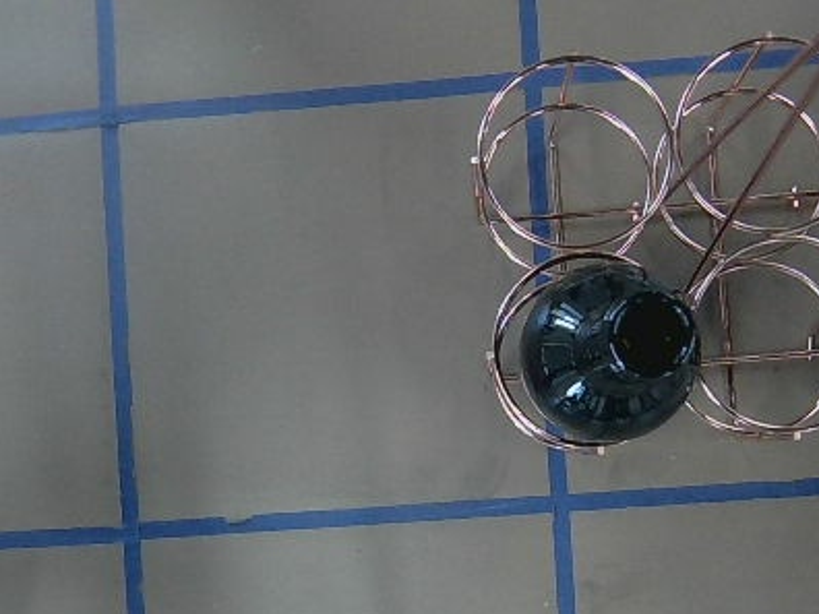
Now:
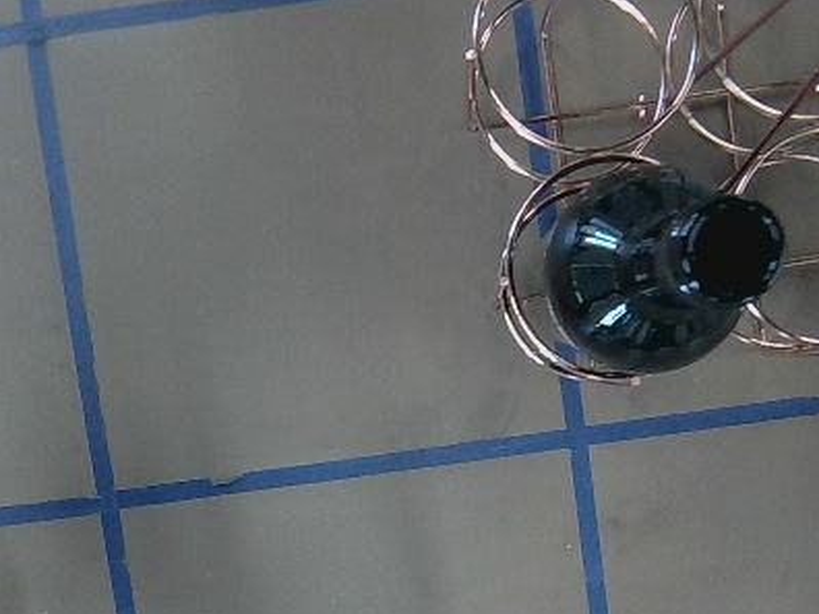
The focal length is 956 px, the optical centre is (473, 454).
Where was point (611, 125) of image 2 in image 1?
[607, 226]
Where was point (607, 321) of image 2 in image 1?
[570, 394]
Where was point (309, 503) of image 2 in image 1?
[311, 546]
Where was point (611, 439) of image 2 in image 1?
[591, 507]
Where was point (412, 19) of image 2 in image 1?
[436, 125]
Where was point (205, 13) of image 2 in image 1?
[257, 109]
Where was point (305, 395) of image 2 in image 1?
[315, 448]
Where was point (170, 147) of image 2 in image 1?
[216, 222]
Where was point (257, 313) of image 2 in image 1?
[279, 371]
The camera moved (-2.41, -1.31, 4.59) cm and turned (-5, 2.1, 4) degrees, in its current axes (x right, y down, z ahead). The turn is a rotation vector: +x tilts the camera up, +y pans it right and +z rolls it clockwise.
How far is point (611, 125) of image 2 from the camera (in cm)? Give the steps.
Same point in image 1: (607, 226)
Lens distortion: small
Corrected for the turn = (607, 226) rotated by (5, -2.1, -4) degrees = (555, 129)
Parallax in x = 555 - 611 = -56 px
Pixels from centre = 555 - 473 = 82 px
Depth = (focal length × move right - pixels from centre × move ahead) / parallax = (956 × (-2.41) - 82 × 4.59) / (-56) = (-2303.96 - 376.38) / (-56) = -2680.34 / (-56) = 47.9 cm
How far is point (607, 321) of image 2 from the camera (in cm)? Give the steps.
Same point in image 1: (570, 394)
Lens distortion: small
Corrected for the turn = (570, 394) rotated by (5, -2.1, -4) degrees = (528, 304)
Parallax in x = 528 - 607 = -79 px
Pixels from centre = 528 - 473 = 55 px
Depth = (focal length × move right - pixels from centre × move ahead) / parallax = (956 × (-2.41) - 55 × 4.59) / (-79) = (-2303.96 - 252.45) / (-79) = -2556.41 / (-79) = 32.4 cm
